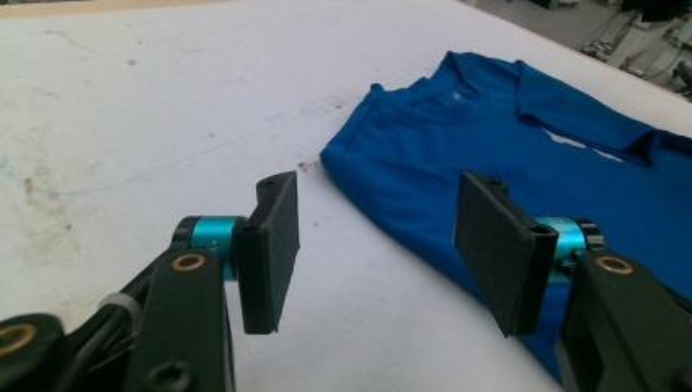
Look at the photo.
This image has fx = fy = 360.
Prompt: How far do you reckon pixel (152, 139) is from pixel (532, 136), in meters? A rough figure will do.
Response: Approximately 0.27 m.

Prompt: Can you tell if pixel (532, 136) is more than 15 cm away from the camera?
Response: yes

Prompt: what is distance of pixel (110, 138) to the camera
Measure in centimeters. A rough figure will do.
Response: Maybe 19 cm.

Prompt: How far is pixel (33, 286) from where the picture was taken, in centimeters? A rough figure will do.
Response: I'd say 13 cm.

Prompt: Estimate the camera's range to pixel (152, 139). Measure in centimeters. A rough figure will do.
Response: I'd estimate 20 cm.

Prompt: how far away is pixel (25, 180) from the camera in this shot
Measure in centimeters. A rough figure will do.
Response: It's 16 cm away.

